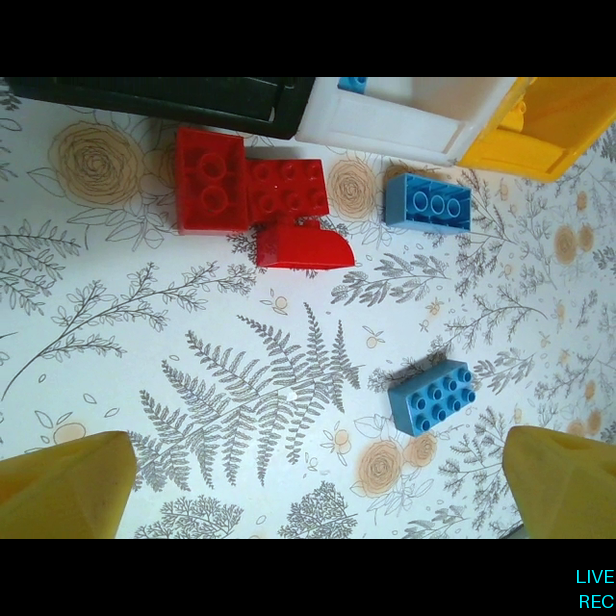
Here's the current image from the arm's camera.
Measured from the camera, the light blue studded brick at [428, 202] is 255 mm away.
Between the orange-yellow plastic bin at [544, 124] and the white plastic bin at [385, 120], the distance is 188 mm.
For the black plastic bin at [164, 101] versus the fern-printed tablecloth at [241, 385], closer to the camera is the black plastic bin.
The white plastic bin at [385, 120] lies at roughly 209 mm from the camera.
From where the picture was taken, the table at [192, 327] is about 202 mm away.
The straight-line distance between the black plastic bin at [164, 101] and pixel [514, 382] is 344 mm.
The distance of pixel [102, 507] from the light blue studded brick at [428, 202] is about 243 mm.
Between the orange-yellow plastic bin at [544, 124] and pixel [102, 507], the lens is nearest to pixel [102, 507].
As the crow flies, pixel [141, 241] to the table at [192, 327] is 51 mm.
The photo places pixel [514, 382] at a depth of 339 mm.
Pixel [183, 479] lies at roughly 202 mm from the camera.
